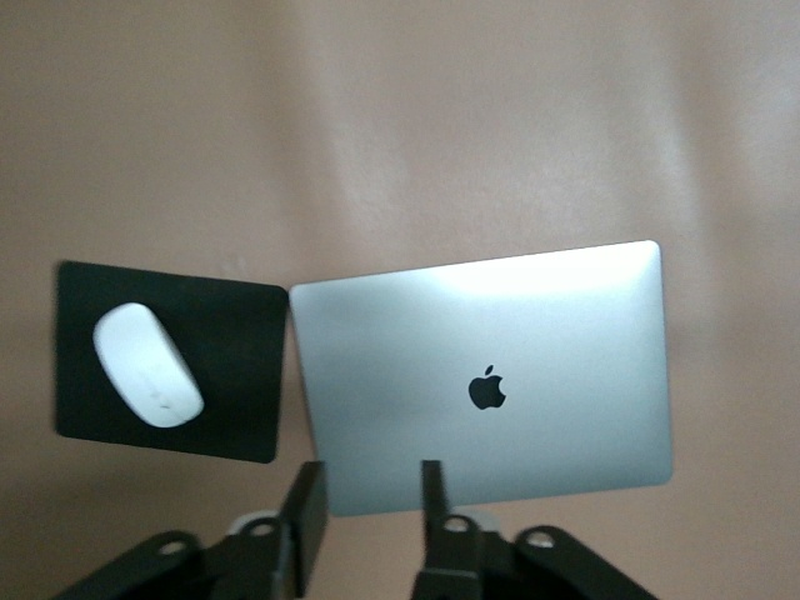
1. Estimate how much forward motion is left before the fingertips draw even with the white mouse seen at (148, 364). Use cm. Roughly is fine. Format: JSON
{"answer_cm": 24}
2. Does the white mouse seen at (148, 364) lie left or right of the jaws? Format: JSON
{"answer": "left"}
